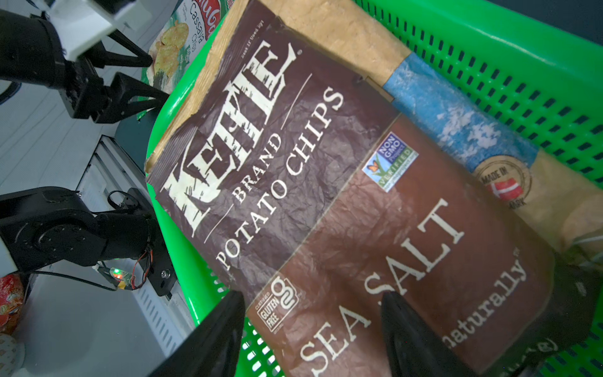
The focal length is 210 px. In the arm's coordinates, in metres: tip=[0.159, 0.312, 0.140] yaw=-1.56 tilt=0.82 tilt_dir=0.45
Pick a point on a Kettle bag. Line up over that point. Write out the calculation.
Kettle bag: pixel (277, 195)
Spot straight below the gripper: (332, 290)
Gap right in the picture ~ -0.032 m
Gap up in the picture ~ 0.053 m
Picture right, in the arm's axes = (cos(yaw), sin(yaw)) = (cos(-1.56), sin(-1.56)) = (0.011, -1.000)
Picture up, in the arm's axes = (-sin(yaw), cos(yaw)) = (1.000, 0.011)
Move = gap right * picture right + gap up * picture up = -0.032 * (0.011, -1.000) + 0.053 * (1.000, 0.011) = (0.053, 0.033) m
Goal = tip + move = (0.159, 0.312) + (0.053, 0.033) = (0.212, 0.345) m
Distance to move = sqrt(0.053**2 + 0.033**2) = 0.062 m
Already lined up (within 0.02 m)? 0.062 >= 0.02, so no
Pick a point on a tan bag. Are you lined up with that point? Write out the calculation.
Tan bag: pixel (336, 29)
Spot straight below the gripper: (332, 290)
Gap right in the picture ~ 0.012 m
Gap up in the picture ~ 0.157 m
Picture right, in the arm's axes = (cos(yaw), sin(yaw)) = (cos(-1.56), sin(-1.56)) = (0.011, -1.000)
Picture up, in the arm's axes = (-sin(yaw), cos(yaw)) = (1.000, 0.011)
Move = gap right * picture right + gap up * picture up = 0.012 * (0.011, -1.000) + 0.157 * (1.000, 0.011) = (0.157, -0.010) m
Goal = tip + move = (0.159, 0.312) + (0.157, -0.010) = (0.316, 0.302) m
Distance to move = sqrt(0.157**2 + (-0.010)**2) = 0.157 m
Lined up (within 0.02 m)? 0.157 >= 0.02, so no
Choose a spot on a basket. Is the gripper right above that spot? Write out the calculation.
Basket: pixel (522, 64)
Spot straight below the gripper: (332, 290)
Gap right in the picture ~ 0.108 m
Gap up in the picture ~ 0.112 m
Picture right, in the arm's axes = (cos(yaw), sin(yaw)) = (cos(-1.56), sin(-1.56)) = (0.011, -1.000)
Picture up, in the arm's axes = (-sin(yaw), cos(yaw)) = (1.000, 0.011)
Move = gap right * picture right + gap up * picture up = 0.108 * (0.011, -1.000) + 0.112 * (1.000, 0.011) = (0.113, -0.107) m
Goal = tip + move = (0.159, 0.312) + (0.113, -0.107) = (0.272, 0.205) m
Distance to move = sqrt(0.113**2 + (-0.107)**2) = 0.156 m
Lined up (within 0.02 m)? 0.156 >= 0.02, so no
